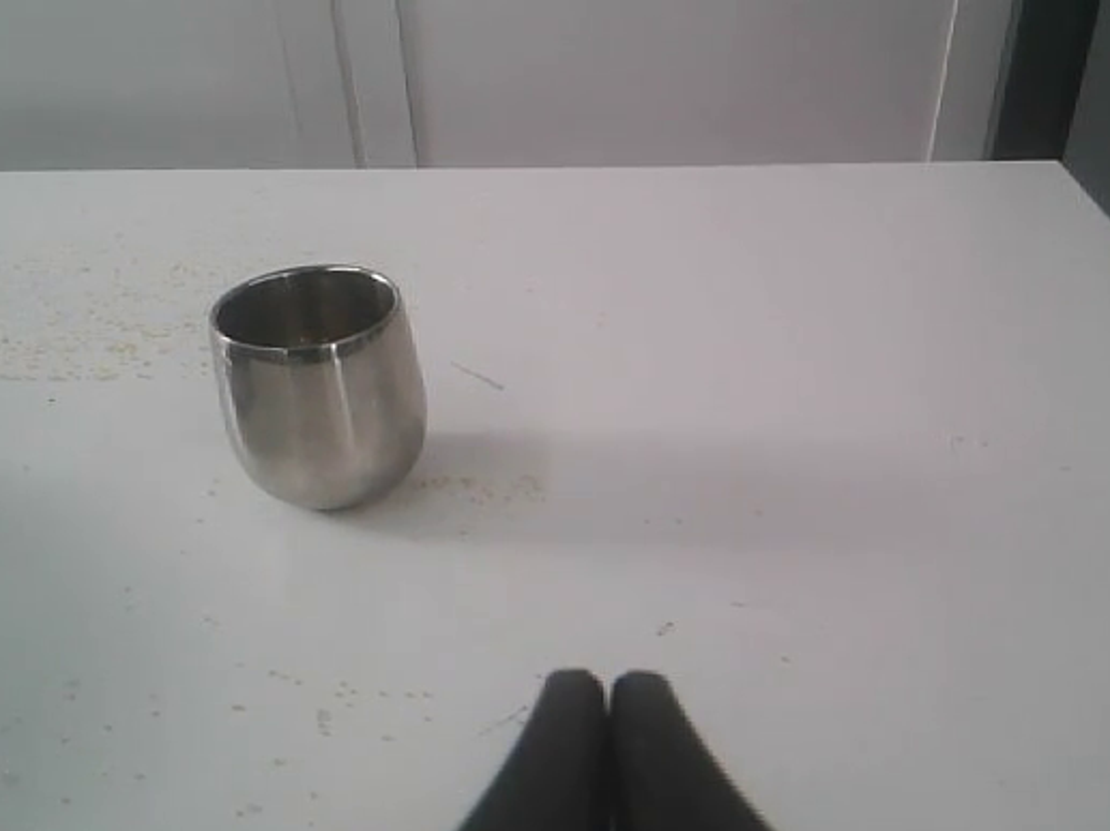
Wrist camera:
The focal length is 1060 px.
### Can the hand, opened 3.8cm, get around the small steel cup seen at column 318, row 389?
no

